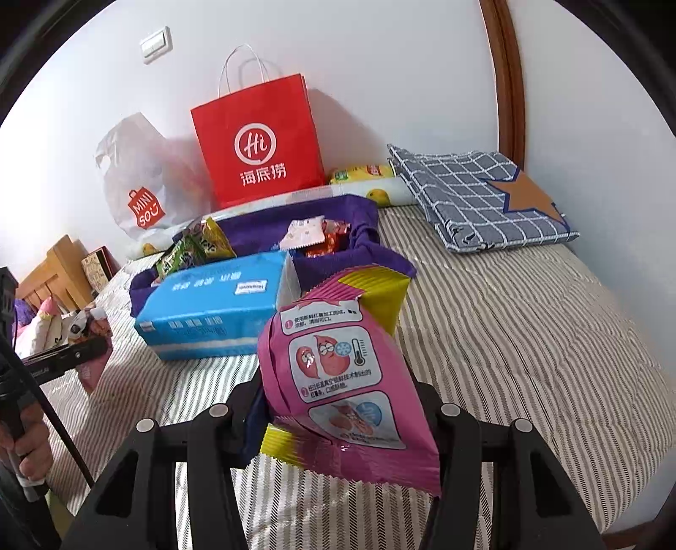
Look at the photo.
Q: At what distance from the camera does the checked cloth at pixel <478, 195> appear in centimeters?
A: It's 36.3 centimeters away.
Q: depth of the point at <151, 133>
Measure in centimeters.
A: Roughly 36.8 centimeters.
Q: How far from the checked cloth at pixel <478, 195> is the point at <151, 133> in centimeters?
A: roughly 65.0 centimeters
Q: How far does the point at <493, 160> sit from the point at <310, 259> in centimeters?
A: roughly 44.8 centimeters
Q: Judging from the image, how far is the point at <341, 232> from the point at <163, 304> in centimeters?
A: I get 23.5 centimeters.
